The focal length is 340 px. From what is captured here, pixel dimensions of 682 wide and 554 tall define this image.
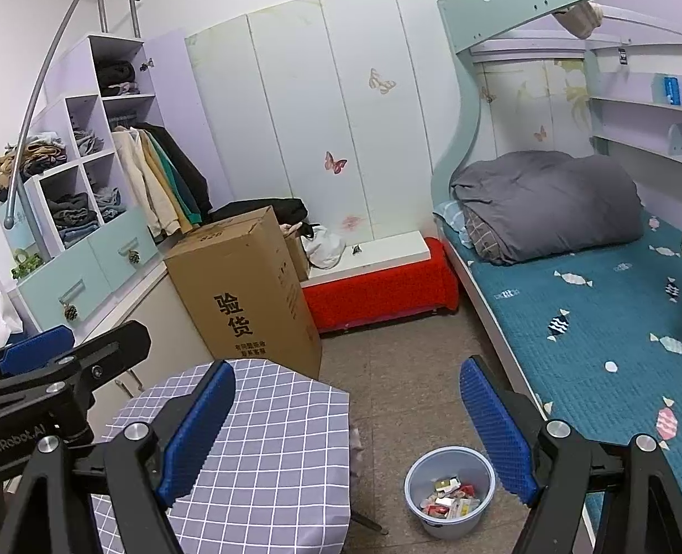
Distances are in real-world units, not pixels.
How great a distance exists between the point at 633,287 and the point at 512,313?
0.521m

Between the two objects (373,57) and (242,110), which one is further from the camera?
(242,110)

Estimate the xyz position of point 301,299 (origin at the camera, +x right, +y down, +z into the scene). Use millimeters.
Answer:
(-191, 108, 1644)

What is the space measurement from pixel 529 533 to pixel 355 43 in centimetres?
190.5

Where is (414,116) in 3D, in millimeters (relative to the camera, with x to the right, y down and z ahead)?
(391, -856, 1647)

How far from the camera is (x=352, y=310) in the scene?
177.3 cm

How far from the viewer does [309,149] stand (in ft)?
5.753

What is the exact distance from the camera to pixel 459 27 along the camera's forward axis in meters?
1.214

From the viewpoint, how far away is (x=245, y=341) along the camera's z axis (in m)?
1.466

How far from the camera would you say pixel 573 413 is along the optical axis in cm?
63.3

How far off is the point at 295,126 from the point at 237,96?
37.7 centimetres

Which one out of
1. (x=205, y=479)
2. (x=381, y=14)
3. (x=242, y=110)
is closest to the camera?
(x=205, y=479)

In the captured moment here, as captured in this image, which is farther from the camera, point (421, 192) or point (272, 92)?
point (421, 192)

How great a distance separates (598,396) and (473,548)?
58.7 cm

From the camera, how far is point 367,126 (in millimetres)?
1687

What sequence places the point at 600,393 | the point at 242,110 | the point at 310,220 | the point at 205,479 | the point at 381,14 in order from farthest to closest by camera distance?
the point at 310,220 > the point at 242,110 > the point at 381,14 > the point at 600,393 > the point at 205,479

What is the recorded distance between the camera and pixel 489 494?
675 mm

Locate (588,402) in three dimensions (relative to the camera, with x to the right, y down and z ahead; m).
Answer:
(0.611, 0.317, 0.639)

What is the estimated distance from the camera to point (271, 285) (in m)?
1.335

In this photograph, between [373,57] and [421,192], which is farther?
[421,192]

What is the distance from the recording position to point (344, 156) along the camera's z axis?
1.768m

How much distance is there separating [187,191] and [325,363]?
1104 mm

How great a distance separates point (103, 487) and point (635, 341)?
1153 mm
